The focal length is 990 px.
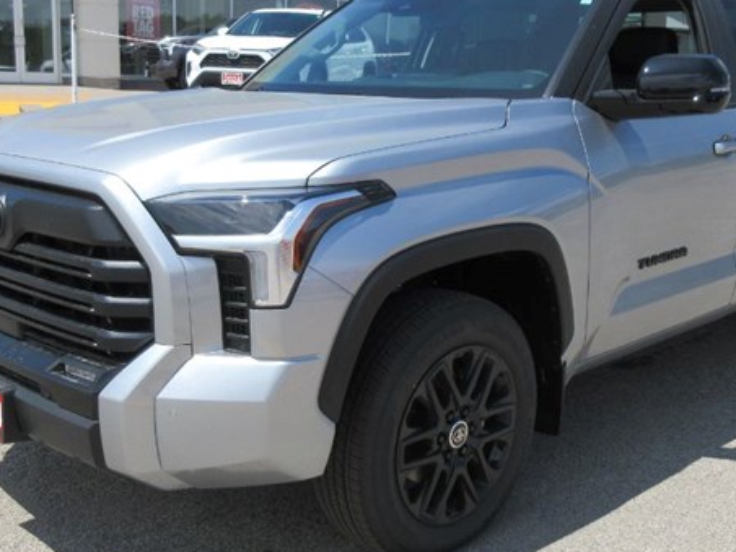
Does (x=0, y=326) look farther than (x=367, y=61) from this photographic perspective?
No

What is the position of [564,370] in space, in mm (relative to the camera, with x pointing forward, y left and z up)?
(3438, -684, -329)

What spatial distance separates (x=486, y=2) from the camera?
3967 mm

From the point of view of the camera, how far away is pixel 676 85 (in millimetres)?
3318

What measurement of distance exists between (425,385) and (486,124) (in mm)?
856

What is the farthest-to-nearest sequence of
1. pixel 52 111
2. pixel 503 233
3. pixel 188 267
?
1. pixel 52 111
2. pixel 503 233
3. pixel 188 267

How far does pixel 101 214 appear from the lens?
262cm

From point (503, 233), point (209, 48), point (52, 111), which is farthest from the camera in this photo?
point (209, 48)

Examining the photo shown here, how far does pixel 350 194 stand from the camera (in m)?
2.66

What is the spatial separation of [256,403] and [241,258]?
377 mm

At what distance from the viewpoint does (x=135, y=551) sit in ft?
10.6

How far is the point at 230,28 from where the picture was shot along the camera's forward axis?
17.3 meters

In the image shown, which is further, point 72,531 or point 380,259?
point 72,531

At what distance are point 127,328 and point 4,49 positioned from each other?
915 inches

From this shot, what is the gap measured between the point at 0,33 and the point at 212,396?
23434 mm

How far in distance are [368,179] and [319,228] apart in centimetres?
22

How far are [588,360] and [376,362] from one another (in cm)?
111

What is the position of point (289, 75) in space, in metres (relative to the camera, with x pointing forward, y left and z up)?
(4.26, 0.34, 0.87)

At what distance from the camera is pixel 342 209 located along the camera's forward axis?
8.67 feet

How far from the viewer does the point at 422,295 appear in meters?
3.01

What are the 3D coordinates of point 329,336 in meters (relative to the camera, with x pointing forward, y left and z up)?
(2.62, 0.10, -0.16)

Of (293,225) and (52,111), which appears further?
(52,111)

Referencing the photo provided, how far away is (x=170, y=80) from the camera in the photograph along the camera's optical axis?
68.5 ft
